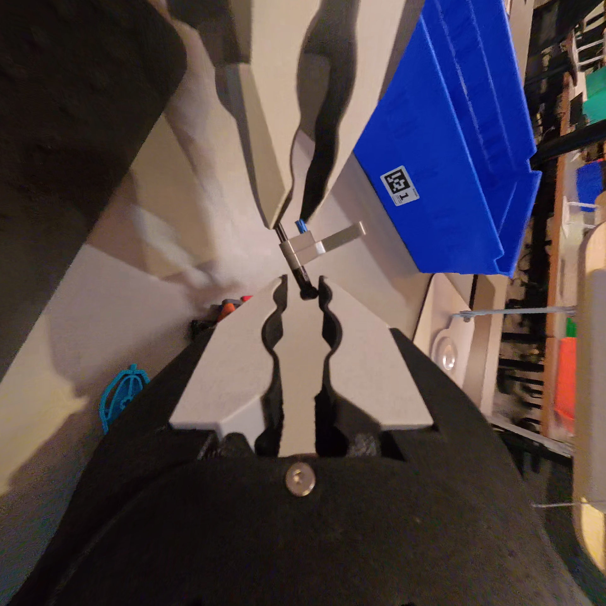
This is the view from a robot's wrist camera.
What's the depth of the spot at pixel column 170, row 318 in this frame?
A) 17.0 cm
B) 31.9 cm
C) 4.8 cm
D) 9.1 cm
A
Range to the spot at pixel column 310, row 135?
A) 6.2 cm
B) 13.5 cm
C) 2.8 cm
B
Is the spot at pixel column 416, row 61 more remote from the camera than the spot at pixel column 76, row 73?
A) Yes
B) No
A
